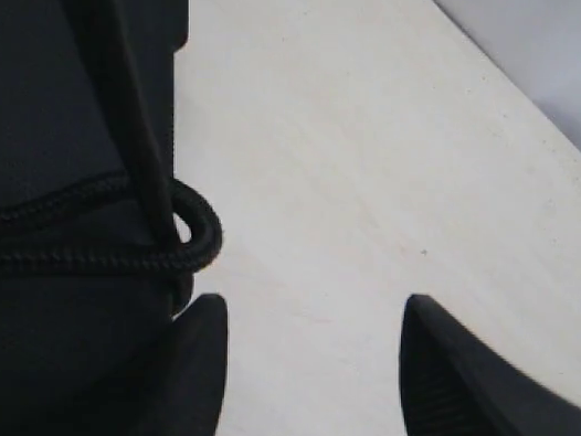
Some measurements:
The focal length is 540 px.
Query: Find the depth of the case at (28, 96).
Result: approx. 6.0 in
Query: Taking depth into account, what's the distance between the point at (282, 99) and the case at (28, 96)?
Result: approx. 5.6 in
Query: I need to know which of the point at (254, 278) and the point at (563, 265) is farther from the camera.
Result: the point at (563, 265)
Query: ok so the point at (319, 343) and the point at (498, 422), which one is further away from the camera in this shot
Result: the point at (319, 343)
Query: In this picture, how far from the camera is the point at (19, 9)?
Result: approx. 6.3 in
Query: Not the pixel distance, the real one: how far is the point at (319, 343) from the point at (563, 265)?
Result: approx. 7.3 in
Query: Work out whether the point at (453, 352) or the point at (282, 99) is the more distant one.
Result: the point at (282, 99)
